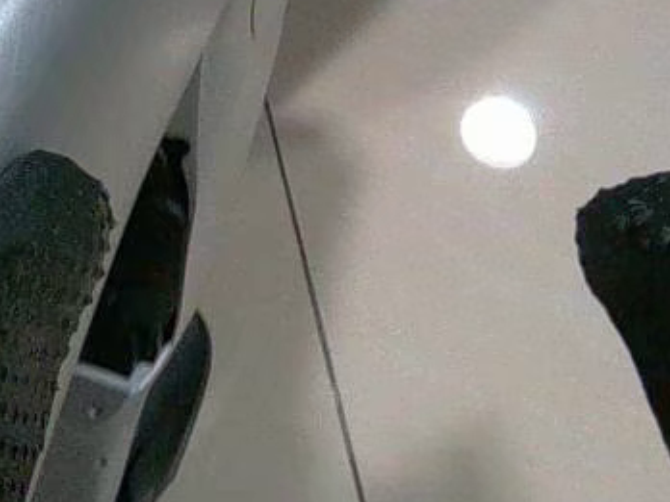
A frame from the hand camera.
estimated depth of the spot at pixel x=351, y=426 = 45.1 centimetres
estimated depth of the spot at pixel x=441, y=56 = 52.1 centimetres
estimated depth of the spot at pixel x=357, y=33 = 51.6 centimetres
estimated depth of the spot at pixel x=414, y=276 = 48.1 centimetres
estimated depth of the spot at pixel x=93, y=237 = 8.9 centimetres
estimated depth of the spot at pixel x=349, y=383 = 45.8 centimetres
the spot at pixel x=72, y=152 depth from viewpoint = 10.3 centimetres
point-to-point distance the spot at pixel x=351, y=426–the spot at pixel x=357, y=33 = 25.4 centimetres
